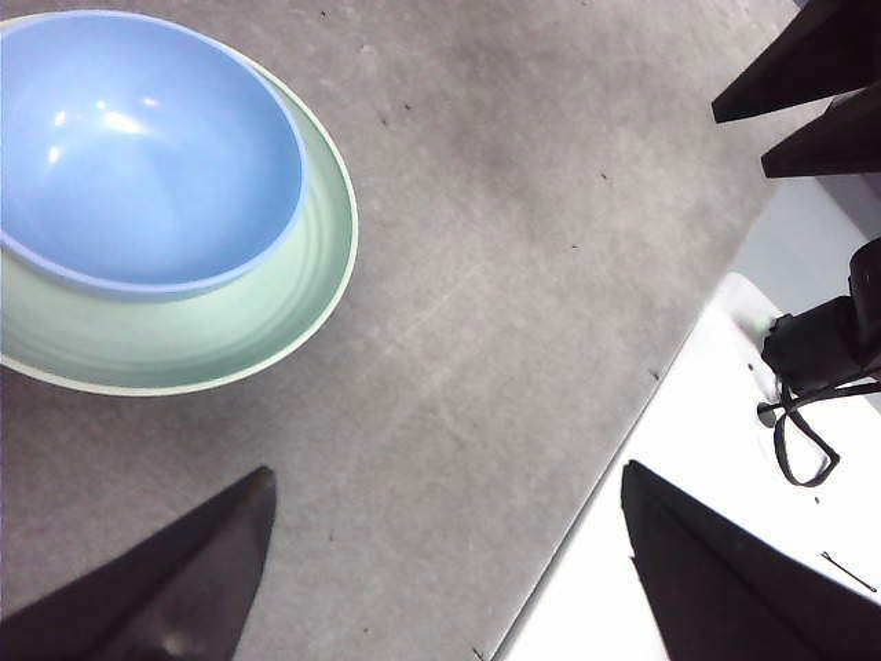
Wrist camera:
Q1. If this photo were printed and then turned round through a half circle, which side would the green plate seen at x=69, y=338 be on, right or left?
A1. right

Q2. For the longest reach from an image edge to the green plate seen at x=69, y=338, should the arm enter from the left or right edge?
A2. right

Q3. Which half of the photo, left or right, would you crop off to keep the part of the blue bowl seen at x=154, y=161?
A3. right

